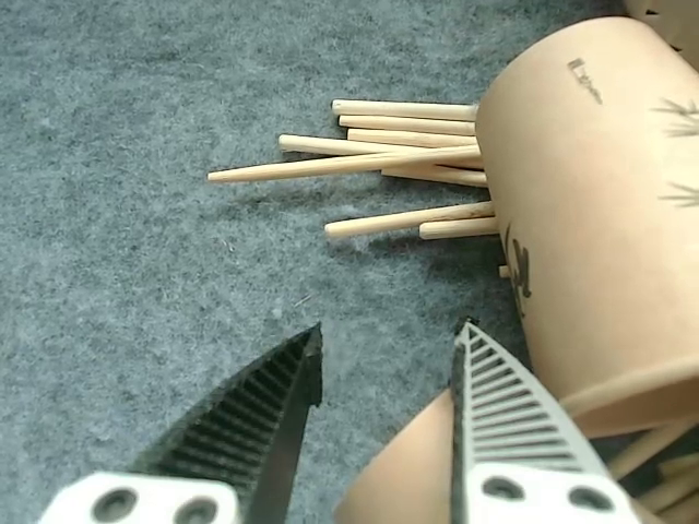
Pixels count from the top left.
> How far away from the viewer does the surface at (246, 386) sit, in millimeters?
101 mm.
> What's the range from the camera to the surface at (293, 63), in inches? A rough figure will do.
8 in.
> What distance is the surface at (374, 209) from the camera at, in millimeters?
176 mm.
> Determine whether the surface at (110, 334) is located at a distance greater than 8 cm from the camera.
Yes.
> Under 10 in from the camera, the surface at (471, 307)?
Yes.
